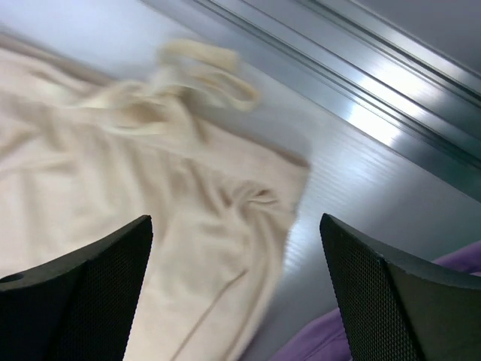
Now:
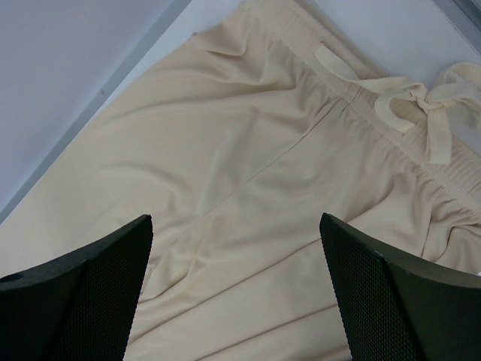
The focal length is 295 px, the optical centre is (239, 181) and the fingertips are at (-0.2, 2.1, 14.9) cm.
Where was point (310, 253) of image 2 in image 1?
[154, 284]
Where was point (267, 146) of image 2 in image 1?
[60, 199]
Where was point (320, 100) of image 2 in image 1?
[74, 134]
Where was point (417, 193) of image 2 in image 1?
[200, 184]
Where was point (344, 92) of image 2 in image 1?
[88, 118]
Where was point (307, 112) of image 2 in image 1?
[69, 151]
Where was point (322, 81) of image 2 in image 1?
[60, 114]
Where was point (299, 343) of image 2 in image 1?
out of view
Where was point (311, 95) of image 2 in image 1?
[60, 132]
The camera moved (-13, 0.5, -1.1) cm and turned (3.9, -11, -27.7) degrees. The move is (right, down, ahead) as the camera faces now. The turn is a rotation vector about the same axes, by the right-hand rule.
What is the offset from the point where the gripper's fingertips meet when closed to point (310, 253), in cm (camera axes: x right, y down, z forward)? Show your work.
In image 1: (154, 284)
Lens distortion: small
Without the rotation = (154, 284) rotated by (-3.9, 11, 27.7) degrees = (169, 263)
Shift in x = 169 - 310 = -141 px
Pixels from centre = 169 - 239 = -70 px
Depth = (focal length * move right - pixels from centre * move ahead) / shift = (295 * (-13) - (-70) * (-1.1)) / (-141) = (-3835 - 77) / (-141) = -3912 / (-141) = 27.7 cm
Right of the camera = (x - centre x) * depth / focal length = (310 - 239) * 27.7 / 295 = 6.7 cm
Down from the camera = (y - centre y) * depth / focal length = (253 - 181) * 27.7 / 295 = 6.8 cm
Offset = (right, down, depth) - fingertips = (6.7, 6.8, 27.7) - (-0.2, 2.1, 14.9) = (6.9, 4.7, 12.8) cm
Between the fingers? no
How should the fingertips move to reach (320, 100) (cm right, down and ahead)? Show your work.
In image 1: (74, 134)
Lens distortion: small
Without the rotation = (74, 134) rotated by (-3.9, 11, 27.7) degrees = (173, 104)
Shift in x = 173 - 320 = -147 px
Pixels from centre = 173 - 239 = -66 px
Depth = (focal length * move right - pixels from centre * move ahead) / shift = (295 * (-13) - (-66) * (-1.1)) / (-147) = (-3835 - 72.6) / (-147) = -3907.6 / (-147) = 26.6 cm
Right of the camera = (x - centre x) * depth / focal length = (320 - 239) * 26.6 / 295 = 7.3 cm
Down from the camera = (y - centre y) * depth / focal length = (100 - 181) * 26.6 / 295 = -7.3 cm
Offset = (right, down, depth) - fingertips = (7.3, -7.3, 26.6) - (-0.2, 2.1, 14.9) = (7.5, -9.4, 11.7) cm
Between the fingers? no
